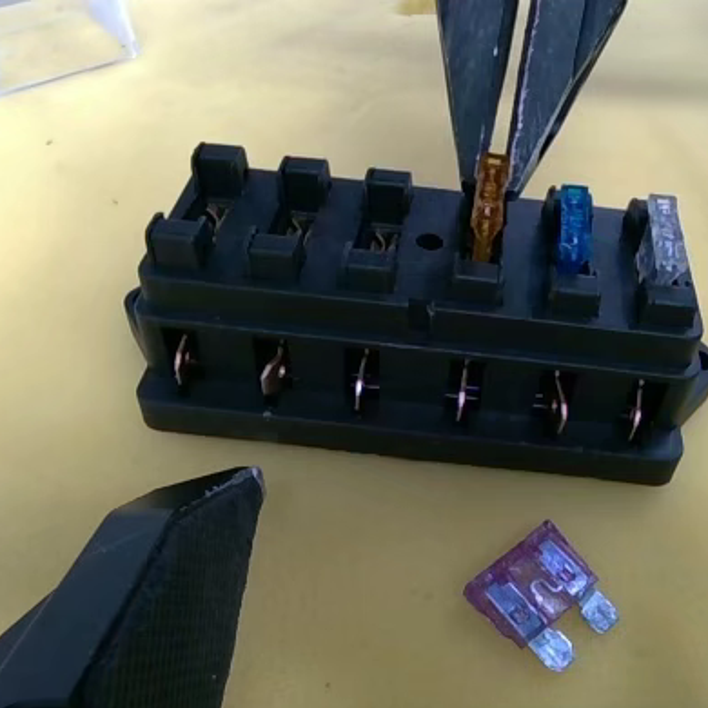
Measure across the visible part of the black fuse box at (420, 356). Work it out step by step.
Physical size ~ 4.9 cm
Opposite edges: (409, 456), (439, 189)
Size in the image = sqrt((439 - 409)**2 + (456 - 189)**2) = 269 px
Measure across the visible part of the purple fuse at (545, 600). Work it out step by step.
Physical size ~ 1.7 cm
Opposite edges: (506, 634), (587, 566)
Size in the image = sqrt((587 - 506)**2 + (634 - 566)**2) = 106 px
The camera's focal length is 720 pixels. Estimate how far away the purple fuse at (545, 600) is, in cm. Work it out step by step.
Distance = focal length * physical size / size in the image = 720 * 1.7 / 106 = 11.5 cm
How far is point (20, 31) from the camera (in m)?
0.20
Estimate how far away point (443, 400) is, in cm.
12.3
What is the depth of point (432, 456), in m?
0.13
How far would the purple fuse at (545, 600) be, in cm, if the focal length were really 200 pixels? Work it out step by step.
Distance = focal length * physical size / size in the image = 200 * 1.7 / 106 = 3.2 cm
